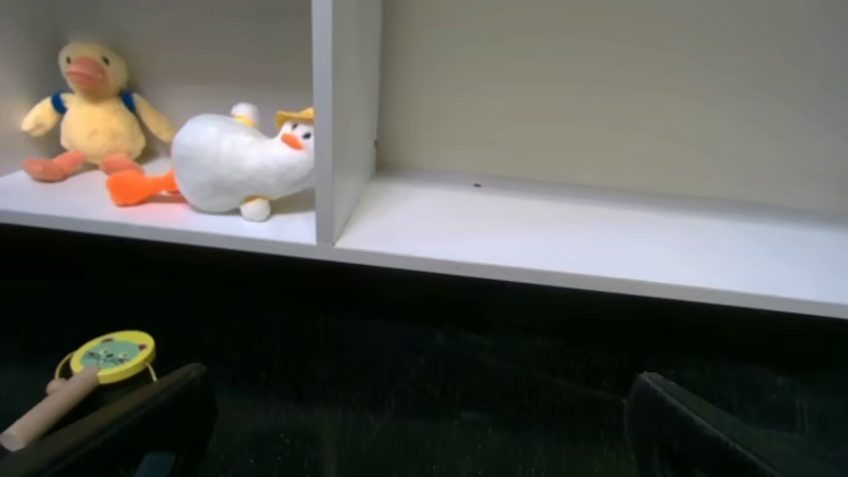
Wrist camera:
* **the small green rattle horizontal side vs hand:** left
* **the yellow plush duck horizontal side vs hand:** left
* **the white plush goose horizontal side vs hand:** left
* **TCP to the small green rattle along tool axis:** 0.105 meters
